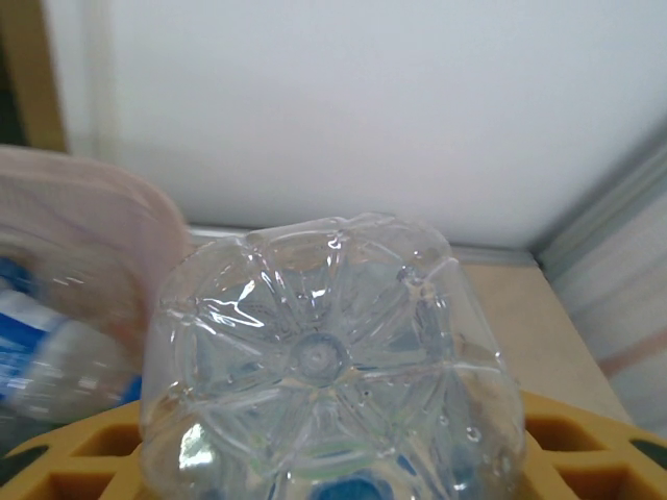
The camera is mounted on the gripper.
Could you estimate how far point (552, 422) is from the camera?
2.7 inches
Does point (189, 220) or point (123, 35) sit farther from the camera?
point (189, 220)
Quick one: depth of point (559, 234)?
36.8 inches
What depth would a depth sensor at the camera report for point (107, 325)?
12.2 inches
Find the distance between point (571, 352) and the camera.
30.3 inches
